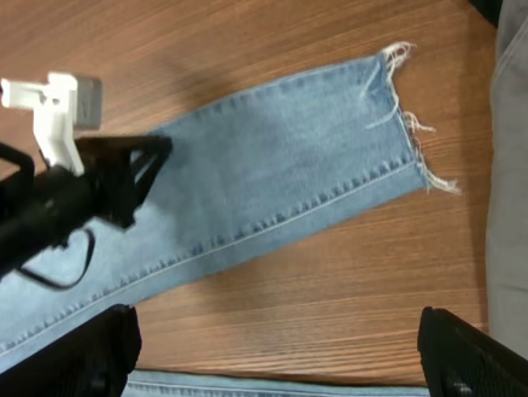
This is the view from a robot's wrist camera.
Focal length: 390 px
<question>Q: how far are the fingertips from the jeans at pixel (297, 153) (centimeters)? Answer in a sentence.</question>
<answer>The jeans at pixel (297, 153) sits 28.0 cm from the gripper's fingertips.</answer>
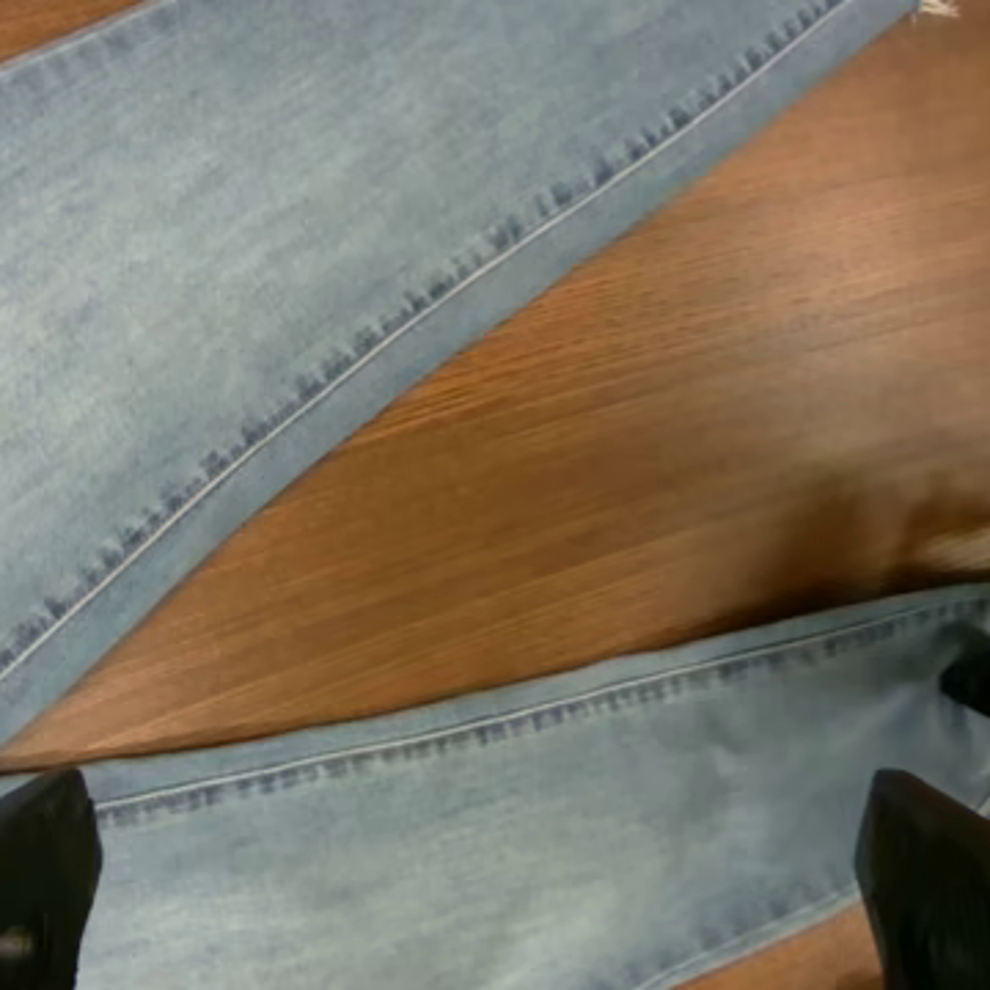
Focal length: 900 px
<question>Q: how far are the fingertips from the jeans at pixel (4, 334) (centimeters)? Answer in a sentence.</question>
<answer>The jeans at pixel (4, 334) sits 30.7 cm from the gripper's fingertips.</answer>
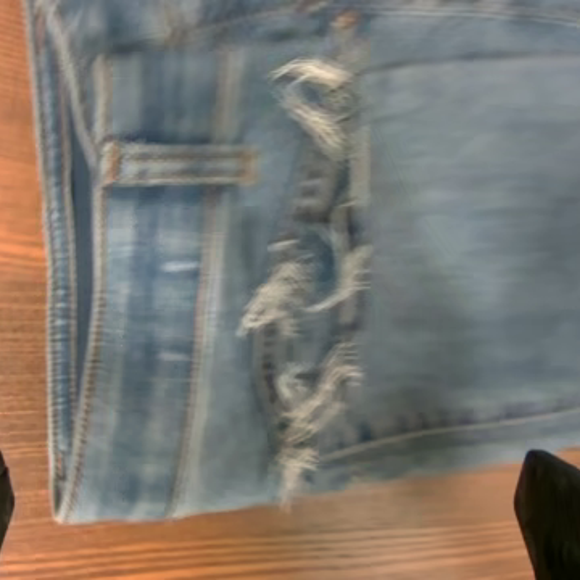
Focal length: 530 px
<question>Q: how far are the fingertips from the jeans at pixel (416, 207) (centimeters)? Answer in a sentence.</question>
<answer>The jeans at pixel (416, 207) sits 17.0 cm from the gripper's fingertips.</answer>
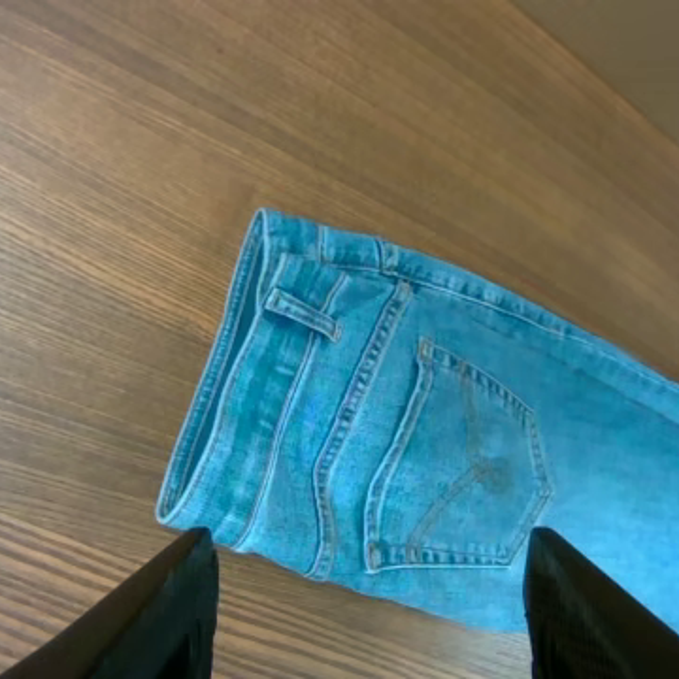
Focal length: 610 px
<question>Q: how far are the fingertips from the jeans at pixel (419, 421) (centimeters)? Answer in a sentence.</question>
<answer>The jeans at pixel (419, 421) sits 28.5 cm from the gripper's fingertips.</answer>
